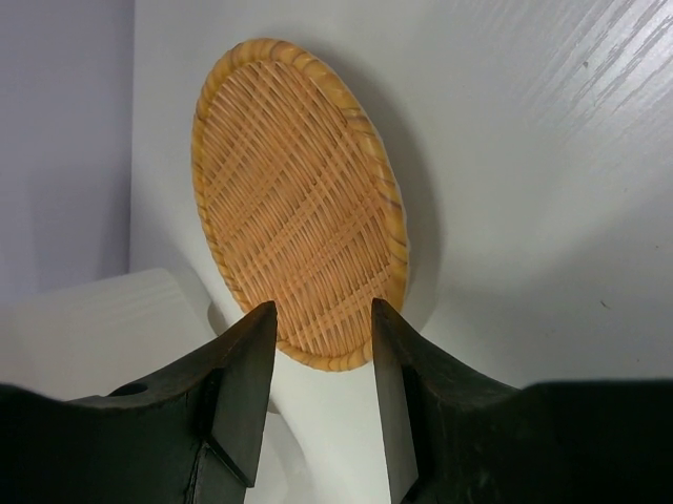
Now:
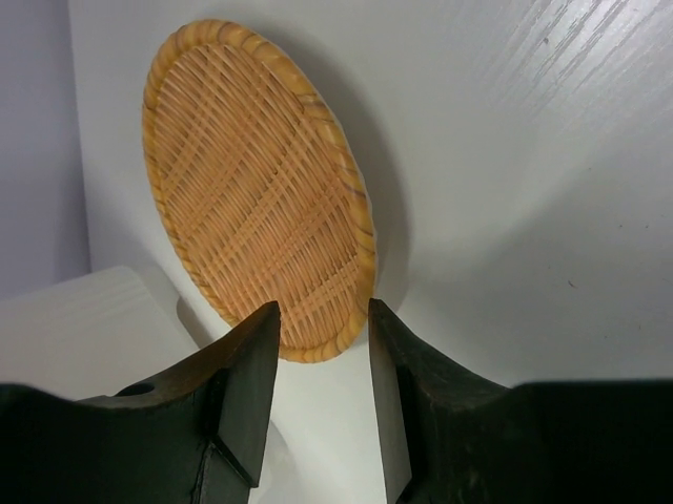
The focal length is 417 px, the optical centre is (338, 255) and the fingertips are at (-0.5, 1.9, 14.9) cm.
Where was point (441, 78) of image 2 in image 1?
[480, 97]
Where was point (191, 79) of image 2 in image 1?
[242, 93]
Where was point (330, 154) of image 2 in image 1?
[369, 166]
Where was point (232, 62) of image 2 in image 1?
[282, 78]
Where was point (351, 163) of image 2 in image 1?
[389, 175]
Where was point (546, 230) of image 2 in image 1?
[578, 249]
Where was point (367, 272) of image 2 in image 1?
[398, 281]
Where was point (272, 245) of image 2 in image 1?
[306, 253]
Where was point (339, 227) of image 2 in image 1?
[373, 237]
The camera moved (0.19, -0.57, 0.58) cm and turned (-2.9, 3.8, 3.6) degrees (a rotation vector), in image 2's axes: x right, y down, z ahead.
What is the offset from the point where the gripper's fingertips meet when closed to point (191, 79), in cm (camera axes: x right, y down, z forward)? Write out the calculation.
In image 1: (242, 93)
Lens distortion: small
Corrected for the turn = (242, 93) rotated by (2.9, -3.8, -3.6) degrees = (199, 72)
Shift in x = 199 - 191 = 8 px, too small to triangulate
Depth: about 20.5 cm
Right of the camera = (x - centre x) * depth / focal length = (191 - 338) * 20.5 / 417 = -7.2 cm
Down from the camera = (y - centre y) * depth / focal length = (79 - 255) * 20.5 / 417 = -8.7 cm
Offset = (right, down, depth) - fingertips = (-7.2, -8.7, 20.5) - (-0.5, 1.9, 14.9) = (-6.7, -10.6, 5.6) cm
Would the fingertips close on that exact spot? no
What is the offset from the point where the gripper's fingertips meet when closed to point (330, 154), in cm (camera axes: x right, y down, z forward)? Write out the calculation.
In image 1: (369, 166)
Lens distortion: small
Corrected for the turn = (369, 166) rotated by (2.9, -3.8, -3.6) degrees = (335, 143)
Shift in y = 143 - 154 = -11 px
Pixels from centre = 143 - 255 = -112 px
Depth = (focal length * move down - pixels from centre * move ahead) / shift = (417 * (-0.57) - (-112) * 0.58) / (-11) = (-237.69 - (-64.96)) / (-11) = -172.73 / (-11) = 15.7 cm
Right of the camera = (x - centre x) * depth / focal length = (330 - 338) * 15.7 / 417 = -0.3 cm
Down from the camera = (y - centre y) * depth / focal length = (154 - 255) * 15.7 / 417 = -3.8 cm
Offset = (right, down, depth) - fingertips = (-0.3, -3.8, 15.7) - (-0.5, 1.9, 14.9) = (0.2, -5.7, 0.8) cm
Would the fingertips close on that exact spot? no
